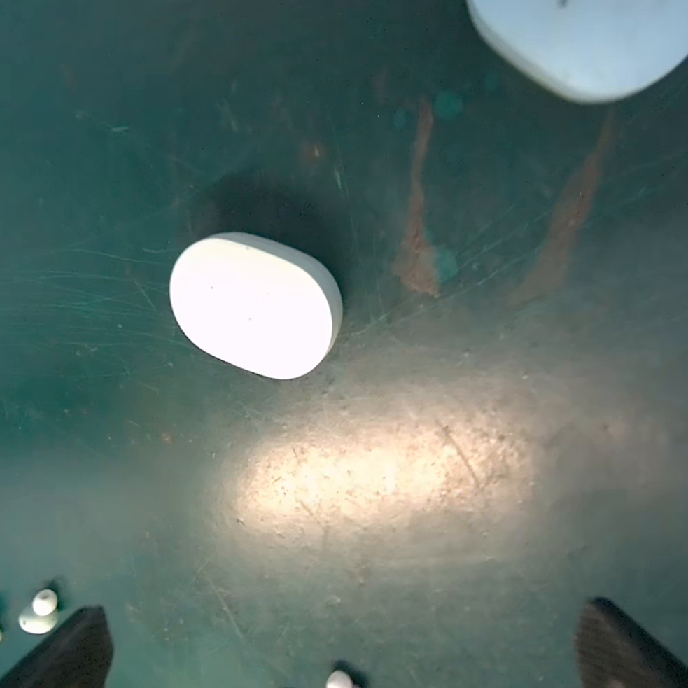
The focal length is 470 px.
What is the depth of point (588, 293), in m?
0.153
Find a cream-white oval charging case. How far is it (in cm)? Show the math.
Position in the image: (256, 302)
Edge pixels: (173, 270), (336, 335)
Apparent span = √((336 − 173)² + (335 − 270)²) = 175 px
True span ≈ 6.0 cm
Distance from the camera = focal length × true span ÷ apparent span = 470 × 6.0 ÷ 175 = 16.1 cm
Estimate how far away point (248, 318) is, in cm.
15.9
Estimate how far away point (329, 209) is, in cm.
16.5
